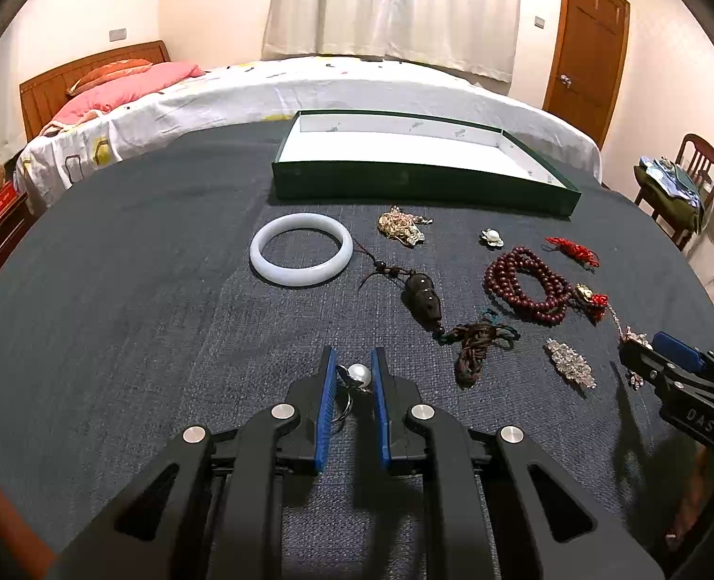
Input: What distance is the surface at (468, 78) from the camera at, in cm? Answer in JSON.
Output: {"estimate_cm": 146.5}
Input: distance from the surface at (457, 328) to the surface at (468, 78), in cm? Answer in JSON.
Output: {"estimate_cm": 208.5}
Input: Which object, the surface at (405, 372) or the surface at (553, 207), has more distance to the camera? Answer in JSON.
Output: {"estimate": "surface at (553, 207)"}
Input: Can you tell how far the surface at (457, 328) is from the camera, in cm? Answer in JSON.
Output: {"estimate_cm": 14.8}
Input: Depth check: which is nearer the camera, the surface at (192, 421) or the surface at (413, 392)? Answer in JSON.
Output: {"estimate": "surface at (413, 392)"}
